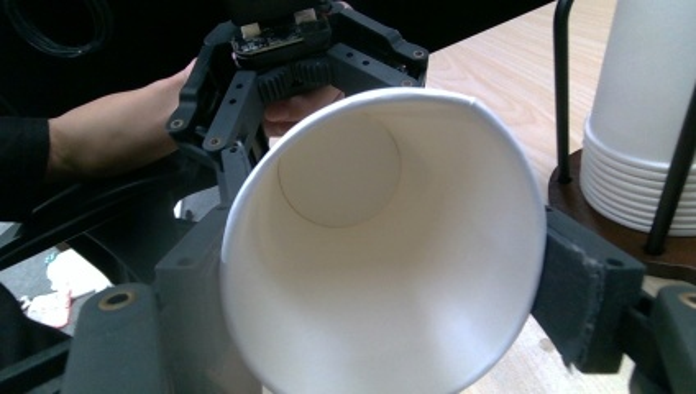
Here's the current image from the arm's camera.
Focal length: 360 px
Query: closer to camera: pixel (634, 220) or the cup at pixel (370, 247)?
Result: The cup at pixel (370, 247).
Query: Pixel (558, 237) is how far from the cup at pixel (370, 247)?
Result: About 6.8cm.
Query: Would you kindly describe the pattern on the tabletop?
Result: The tabletop has a light wood-grain pattern.
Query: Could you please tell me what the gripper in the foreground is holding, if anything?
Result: The gripper is holding an empty white cup.
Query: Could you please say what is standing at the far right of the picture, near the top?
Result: It is a stack of white cups in a holder with black rods.
